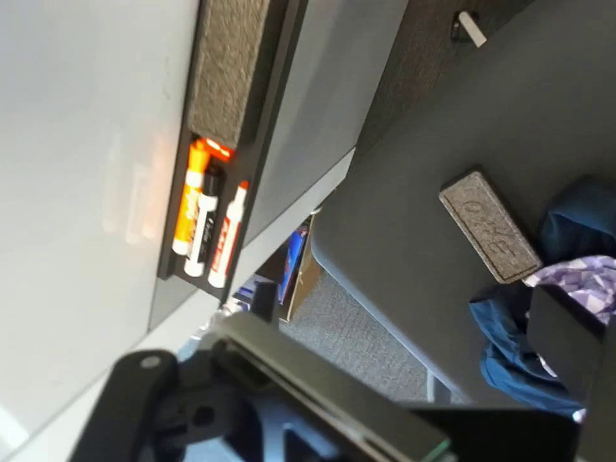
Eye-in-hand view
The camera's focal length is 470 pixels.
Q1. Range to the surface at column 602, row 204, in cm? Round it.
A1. 42cm

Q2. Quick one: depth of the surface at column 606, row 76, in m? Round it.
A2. 0.41m

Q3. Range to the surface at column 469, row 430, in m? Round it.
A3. 0.09m

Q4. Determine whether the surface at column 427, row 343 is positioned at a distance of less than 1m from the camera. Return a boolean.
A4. true

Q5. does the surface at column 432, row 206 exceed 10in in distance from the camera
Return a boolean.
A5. true

